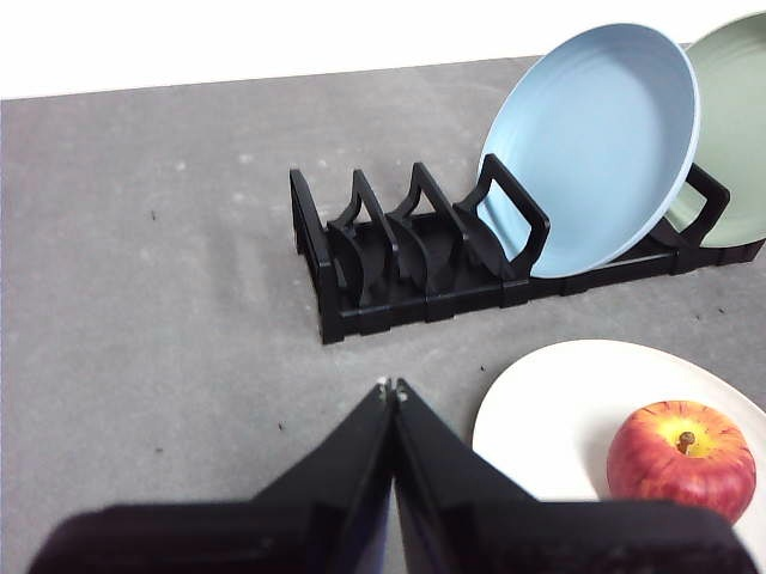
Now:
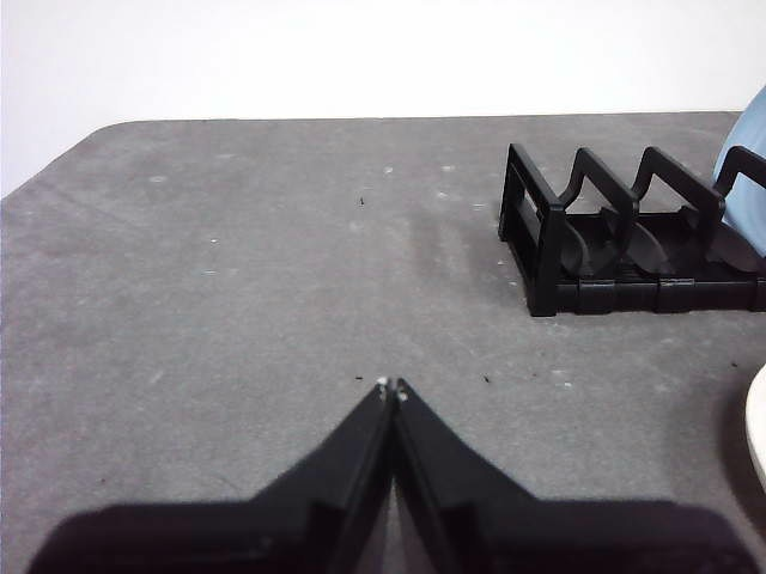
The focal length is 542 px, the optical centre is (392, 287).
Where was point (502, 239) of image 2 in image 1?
[298, 252]
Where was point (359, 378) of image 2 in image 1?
[160, 450]
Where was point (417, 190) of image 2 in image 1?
[212, 194]
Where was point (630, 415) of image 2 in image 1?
hidden
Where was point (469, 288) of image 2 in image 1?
[266, 320]
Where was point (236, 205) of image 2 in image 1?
[7, 238]
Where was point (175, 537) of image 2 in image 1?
on the gripper
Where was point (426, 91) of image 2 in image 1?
[216, 53]
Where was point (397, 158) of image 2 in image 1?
[191, 147]
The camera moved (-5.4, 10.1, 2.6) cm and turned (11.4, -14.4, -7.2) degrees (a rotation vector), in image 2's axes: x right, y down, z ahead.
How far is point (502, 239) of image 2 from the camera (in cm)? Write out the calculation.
In image 1: (298, 252)
Lens distortion: small
Without the rotation = (298, 252) rotated by (-11.4, 14.4, 7.2) degrees = (433, 358)
Shift in y = 358 − 239 = 119 px
Pixels from centre = 358 − 287 = 71 px
Depth = (focal length × move down − pixels from centre × move ahead) / shift = (542 × 10.1 − 71 × 2.6) / 119 = (5474.2 − 184.6) / 119 = 5289.6 / 119 = 44.5 cm
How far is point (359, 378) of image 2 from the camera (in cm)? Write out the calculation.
In image 1: (160, 450)
Lens distortion: small
Without the rotation = (160, 450) rotated by (-11.4, 14.4, 7.2) degrees = (272, 535)
Shift in y = 535 − 378 = 157 px
Pixels from centre = 535 − 287 = 248 px
Depth = (focal length × move down − pixels from centre × move ahead) / shift = (542 × 10.1 − 248 × 2.6) / 157 = (5474.2 − 644.8) / 157 = 4829.4 / 157 = 30.8 cm
